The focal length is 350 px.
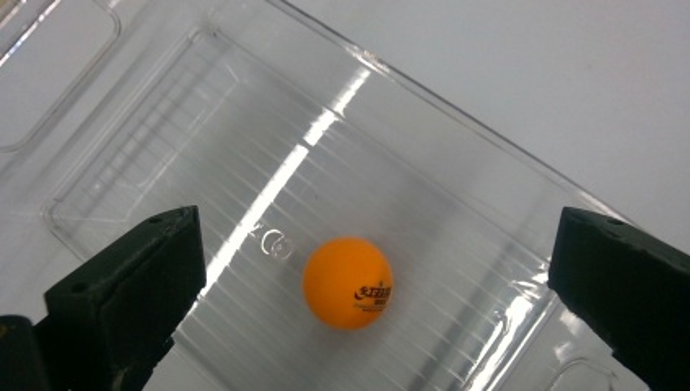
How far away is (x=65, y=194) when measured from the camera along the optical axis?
214 mm

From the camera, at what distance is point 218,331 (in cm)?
19.1

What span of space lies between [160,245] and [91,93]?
21.0 cm

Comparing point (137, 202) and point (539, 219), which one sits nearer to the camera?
point (539, 219)

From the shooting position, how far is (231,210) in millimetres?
201

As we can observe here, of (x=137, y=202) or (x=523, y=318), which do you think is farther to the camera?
(x=137, y=202)

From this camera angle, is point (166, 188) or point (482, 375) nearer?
point (482, 375)

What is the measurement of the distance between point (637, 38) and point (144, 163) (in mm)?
289

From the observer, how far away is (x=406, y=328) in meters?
0.18

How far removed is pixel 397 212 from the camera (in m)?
0.19

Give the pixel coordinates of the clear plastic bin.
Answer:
(454, 123)

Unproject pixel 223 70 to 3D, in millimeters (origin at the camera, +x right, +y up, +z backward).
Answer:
(-74, 76, -215)

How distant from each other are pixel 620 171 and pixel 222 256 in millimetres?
219

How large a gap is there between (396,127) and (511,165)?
6.6 cm

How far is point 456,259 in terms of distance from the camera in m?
0.18

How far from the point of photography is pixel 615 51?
0.631 ft

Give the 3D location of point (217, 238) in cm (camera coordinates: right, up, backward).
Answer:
(-7.2, -2.4, -19.9)

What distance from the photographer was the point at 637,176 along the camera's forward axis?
0.18 meters
